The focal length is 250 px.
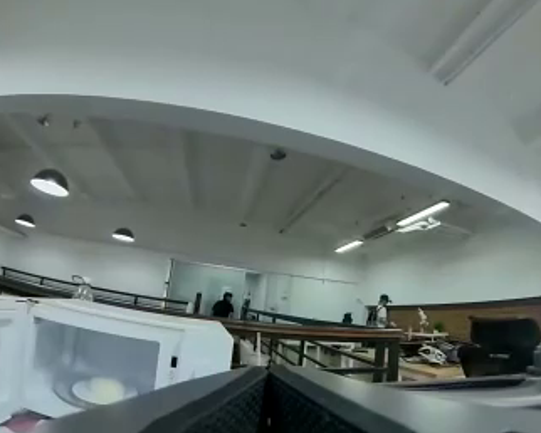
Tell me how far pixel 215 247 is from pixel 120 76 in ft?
12.391

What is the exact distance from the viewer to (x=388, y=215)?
4789 millimetres

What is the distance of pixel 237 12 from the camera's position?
1.834m

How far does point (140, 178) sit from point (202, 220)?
1445mm

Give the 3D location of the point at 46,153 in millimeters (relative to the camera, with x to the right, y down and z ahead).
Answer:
(-3723, -1137, 3365)

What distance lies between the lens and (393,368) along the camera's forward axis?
4.080 feet

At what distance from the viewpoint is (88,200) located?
179.70 inches

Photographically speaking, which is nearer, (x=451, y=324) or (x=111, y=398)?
(x=111, y=398)

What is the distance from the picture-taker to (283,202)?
4.750 m

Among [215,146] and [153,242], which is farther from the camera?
[153,242]

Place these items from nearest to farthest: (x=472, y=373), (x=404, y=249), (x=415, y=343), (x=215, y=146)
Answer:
(x=472, y=373), (x=415, y=343), (x=215, y=146), (x=404, y=249)

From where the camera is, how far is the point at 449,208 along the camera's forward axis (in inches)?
148.54

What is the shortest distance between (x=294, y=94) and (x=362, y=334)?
61.70 inches

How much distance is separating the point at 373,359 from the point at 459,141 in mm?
2014

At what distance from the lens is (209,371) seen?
0.402m

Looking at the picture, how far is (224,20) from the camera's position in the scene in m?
1.777

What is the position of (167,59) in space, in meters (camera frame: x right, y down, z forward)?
(-0.696, -1.095, 1.540)

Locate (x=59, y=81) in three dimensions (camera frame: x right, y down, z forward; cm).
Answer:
(-139.8, -94.7, 131.1)

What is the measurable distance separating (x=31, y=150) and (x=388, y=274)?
7.264m

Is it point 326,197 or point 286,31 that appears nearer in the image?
point 286,31

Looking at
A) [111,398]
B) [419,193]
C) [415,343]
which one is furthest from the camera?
[419,193]

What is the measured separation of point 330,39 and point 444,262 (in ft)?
14.466

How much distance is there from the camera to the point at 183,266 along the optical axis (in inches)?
184.81
